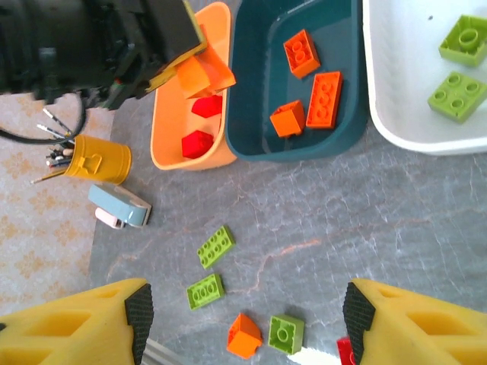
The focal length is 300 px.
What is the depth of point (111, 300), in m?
0.074
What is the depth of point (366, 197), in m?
0.308
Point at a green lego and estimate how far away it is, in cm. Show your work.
Location: (286, 331)
Edge pixels: (270, 332), (302, 336)
Span in the image = √((302 − 270)² + (336 − 332)²) = 32 px
Real span ≈ 3.6 cm
Depth = focal length × real span / span in the image = 300 × 3.6 / 32 = 33.8 cm
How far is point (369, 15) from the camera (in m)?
0.270
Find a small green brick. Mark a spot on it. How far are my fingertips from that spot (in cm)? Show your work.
Where the fingertips would meet: pixel (247, 291), depth ≈ 9.3 cm
Small green brick: pixel (221, 242), depth ≈ 40.9 cm
Forward = object depth − fingertip depth = 40.9 − 9.3 = 31.6 cm
Right of the fingertips ≈ -3.6 cm
Down from the fingertips ≈ 5.1 cm
Distance = √(forward² + right² + down²) = √(31.6² + (-3.6)² + 5.1²) = 32.2 cm
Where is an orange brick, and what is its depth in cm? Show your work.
Location: (327, 84)
Edge pixels: (319, 128), (330, 72)
Span in the image = √((330 − 319)² + (128 − 72)²) = 57 px
Real span ≈ 6.8 cm
Depth = focal length × real span / span in the image = 300 × 6.8 / 57 = 35.8 cm
